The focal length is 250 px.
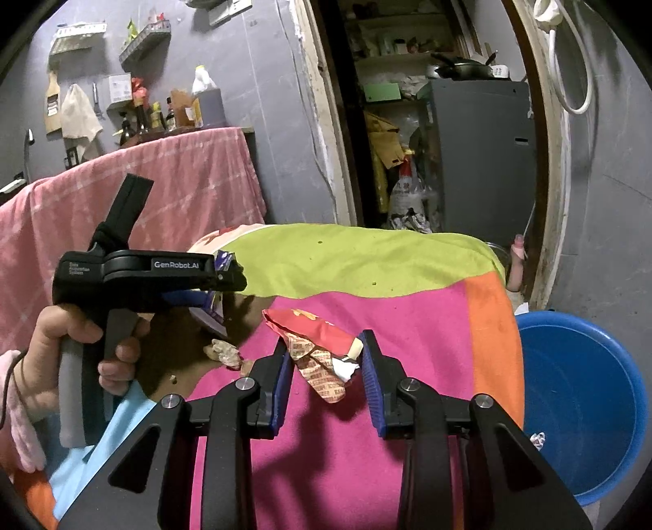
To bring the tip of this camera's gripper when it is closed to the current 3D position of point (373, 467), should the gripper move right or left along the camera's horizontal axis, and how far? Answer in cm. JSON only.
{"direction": "right", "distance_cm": 2.2}

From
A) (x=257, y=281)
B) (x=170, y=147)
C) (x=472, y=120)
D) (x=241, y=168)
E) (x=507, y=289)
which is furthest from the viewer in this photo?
(x=507, y=289)

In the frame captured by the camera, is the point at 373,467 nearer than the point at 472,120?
Yes

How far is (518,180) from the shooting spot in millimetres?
763

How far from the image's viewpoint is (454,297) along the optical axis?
0.154 m

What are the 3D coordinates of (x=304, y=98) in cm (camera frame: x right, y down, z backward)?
(-5.5, -48.7, -58.2)

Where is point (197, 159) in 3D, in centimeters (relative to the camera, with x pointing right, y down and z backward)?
(-28.1, -25.0, -46.5)

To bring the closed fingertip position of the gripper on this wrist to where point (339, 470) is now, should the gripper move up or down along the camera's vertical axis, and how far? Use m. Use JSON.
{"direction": "down", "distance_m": 0.057}

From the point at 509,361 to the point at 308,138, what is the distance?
0.706m

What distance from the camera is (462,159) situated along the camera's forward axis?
0.816 metres

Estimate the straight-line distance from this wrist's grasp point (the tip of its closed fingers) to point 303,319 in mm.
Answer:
23

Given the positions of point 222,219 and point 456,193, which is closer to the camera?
point 222,219

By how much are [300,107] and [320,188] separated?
10.13 inches

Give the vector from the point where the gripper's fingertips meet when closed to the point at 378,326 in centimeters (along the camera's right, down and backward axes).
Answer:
(3.6, 0.0, -3.3)

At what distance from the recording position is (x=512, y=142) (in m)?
0.701

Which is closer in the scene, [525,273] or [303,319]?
[303,319]

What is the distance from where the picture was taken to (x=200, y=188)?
48.3 centimetres

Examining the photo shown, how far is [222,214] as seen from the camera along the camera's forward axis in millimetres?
550

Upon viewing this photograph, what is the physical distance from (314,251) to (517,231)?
1057mm

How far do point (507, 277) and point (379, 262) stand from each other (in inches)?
35.98

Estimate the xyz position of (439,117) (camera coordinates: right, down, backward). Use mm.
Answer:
(448, -595, -759)

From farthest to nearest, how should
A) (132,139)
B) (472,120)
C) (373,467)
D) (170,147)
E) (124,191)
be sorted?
(472,120)
(170,147)
(132,139)
(124,191)
(373,467)

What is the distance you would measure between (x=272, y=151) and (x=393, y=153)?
100.8cm

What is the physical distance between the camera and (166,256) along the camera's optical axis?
14.3 cm

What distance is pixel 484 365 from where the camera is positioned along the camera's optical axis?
0.107 m

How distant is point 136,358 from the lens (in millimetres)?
139

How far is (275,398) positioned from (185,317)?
7.31 inches
